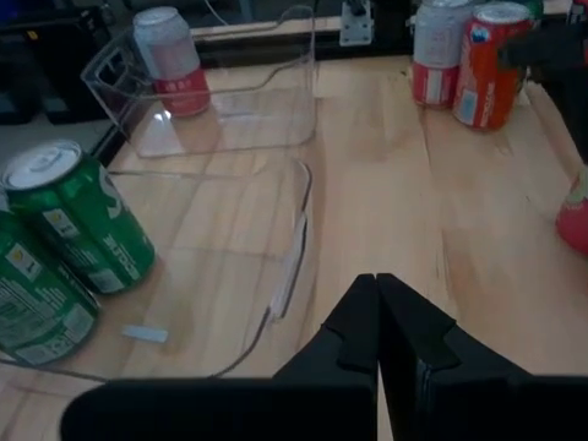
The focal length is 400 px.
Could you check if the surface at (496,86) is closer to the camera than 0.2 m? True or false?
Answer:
False
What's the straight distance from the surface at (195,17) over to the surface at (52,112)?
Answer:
1.282 m
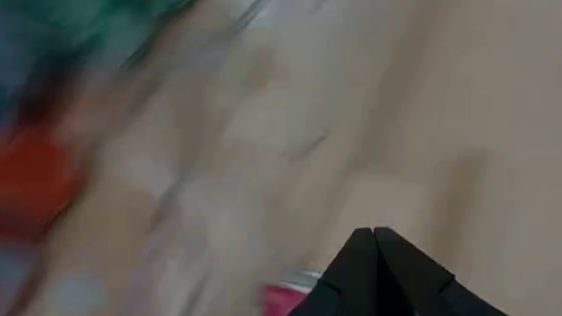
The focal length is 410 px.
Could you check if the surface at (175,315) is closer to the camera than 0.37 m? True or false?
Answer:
True
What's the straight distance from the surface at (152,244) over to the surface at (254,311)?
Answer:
0.080 m
